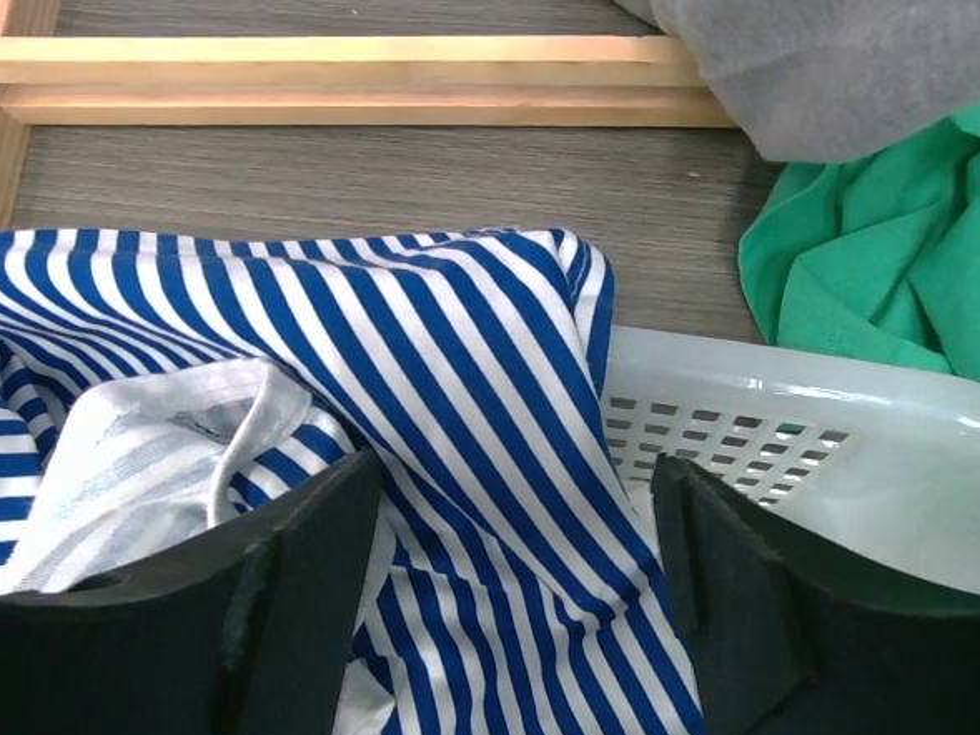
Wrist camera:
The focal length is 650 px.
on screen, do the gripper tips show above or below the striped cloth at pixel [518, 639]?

In the picture, the gripper tips are above the striped cloth at pixel [518, 639].

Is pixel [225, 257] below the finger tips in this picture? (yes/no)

No.

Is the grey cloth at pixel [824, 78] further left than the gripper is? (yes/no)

no

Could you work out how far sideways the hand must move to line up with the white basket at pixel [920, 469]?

Close to 9.6 centimetres to the right.

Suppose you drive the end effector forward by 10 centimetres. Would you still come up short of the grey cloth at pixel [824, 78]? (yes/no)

no

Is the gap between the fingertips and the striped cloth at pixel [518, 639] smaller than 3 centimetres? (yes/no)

no

